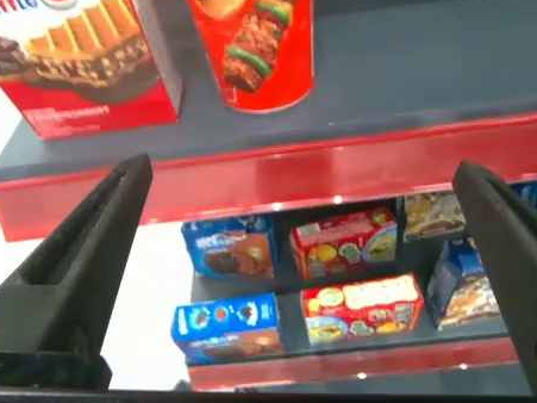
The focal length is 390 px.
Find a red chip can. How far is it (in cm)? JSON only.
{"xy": [251, 8], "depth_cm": 18.4}
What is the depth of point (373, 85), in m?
0.24
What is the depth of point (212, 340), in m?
0.45
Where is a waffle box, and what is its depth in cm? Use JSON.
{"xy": [225, 330], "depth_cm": 44.9}
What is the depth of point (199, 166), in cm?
21.7
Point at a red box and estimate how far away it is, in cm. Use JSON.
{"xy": [360, 309], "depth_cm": 45.1}
